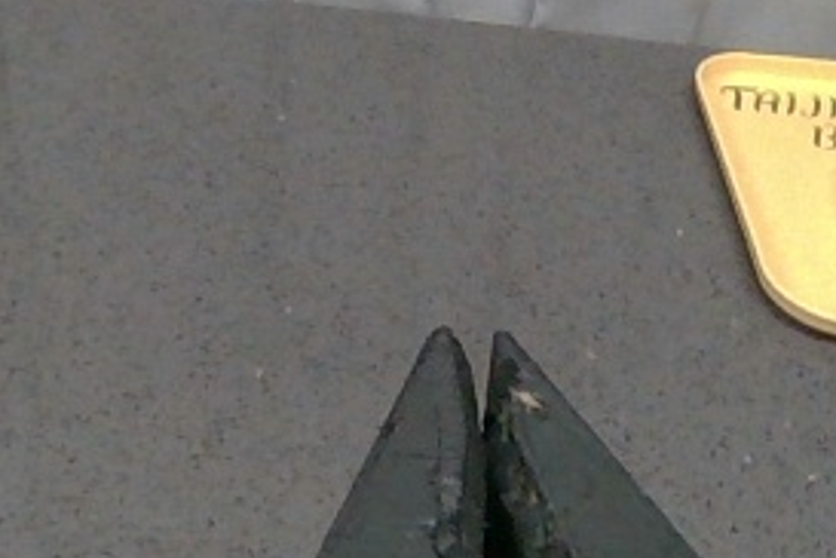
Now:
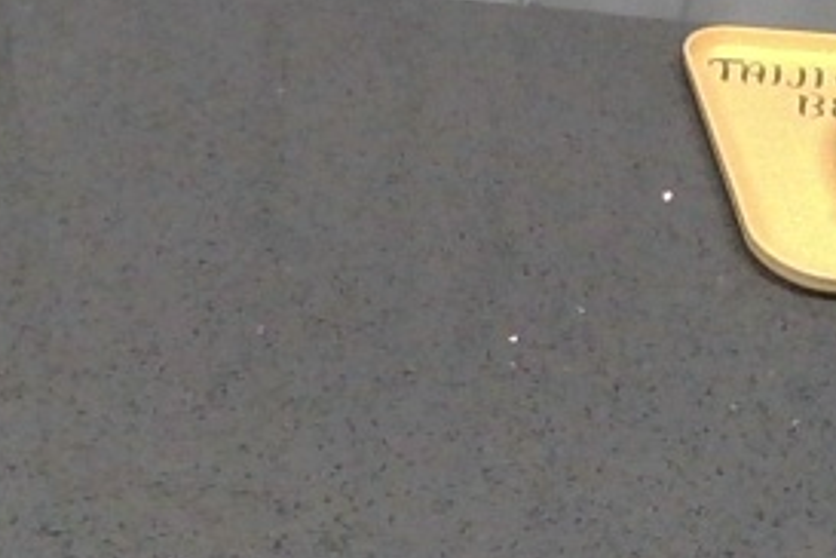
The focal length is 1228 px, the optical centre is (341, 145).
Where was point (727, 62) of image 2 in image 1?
[740, 90]
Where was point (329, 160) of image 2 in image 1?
[330, 191]
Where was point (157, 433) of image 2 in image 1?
[150, 485]
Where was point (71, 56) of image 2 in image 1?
[67, 78]
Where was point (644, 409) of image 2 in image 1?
[656, 461]
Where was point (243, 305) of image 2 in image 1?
[241, 346]
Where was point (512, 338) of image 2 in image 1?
hidden
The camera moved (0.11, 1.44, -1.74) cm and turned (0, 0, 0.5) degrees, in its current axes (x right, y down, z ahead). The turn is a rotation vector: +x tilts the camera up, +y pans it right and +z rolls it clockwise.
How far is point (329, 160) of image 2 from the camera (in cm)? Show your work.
In image 1: (330, 191)
Lens distortion: small
Corrected for the turn = (330, 191) rotated by (0, 0, -0.5) degrees = (330, 191)
Parallax in y = 191 - 160 = 31 px
Pixels from centre = 191 - 145 = 46 px
Depth = (focal length * move down - pixels from centre * move ahead) / parallax = (1228 * 1.44 - 46 * (-1.74)) / 31 = (1768.32 - (-80.04)) / 31 = 1848.36 / 31 = 59.6 cm
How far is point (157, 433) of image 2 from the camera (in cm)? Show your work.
In image 1: (150, 485)
Lens distortion: small
Corrected for the turn = (150, 485) rotated by (0, 0, -0.5) degrees = (153, 487)
Parallax in y = 487 - 433 = 54 px
Pixels from centre = 487 - 145 = 342 px
Depth = (focal length * move down - pixels from centre * move ahead) / parallax = (1228 * 1.44 - 342 * (-1.74)) / 54 = (1768.32 - (-595.08)) / 54 = 2363.4 / 54 = 43.8 cm
